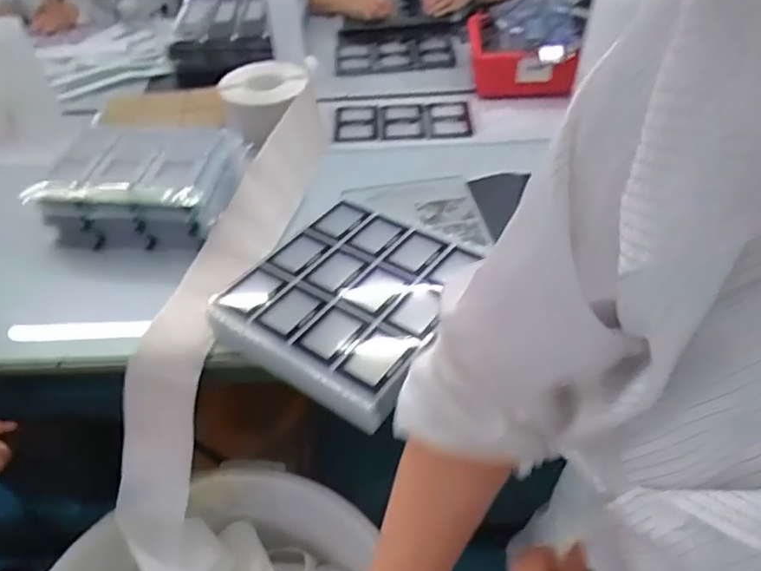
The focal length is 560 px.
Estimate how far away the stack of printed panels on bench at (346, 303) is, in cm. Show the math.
Opposite edges: (389, 216), (290, 386)
Physical size ≈ 26.6 cm
Size in pixels = √((389 − 290)² + (386 − 216)²) = 197 px
Depth = focal length × physical size ÷ size in pixels = 560 × 26.6 ÷ 197 = 75.6 cm
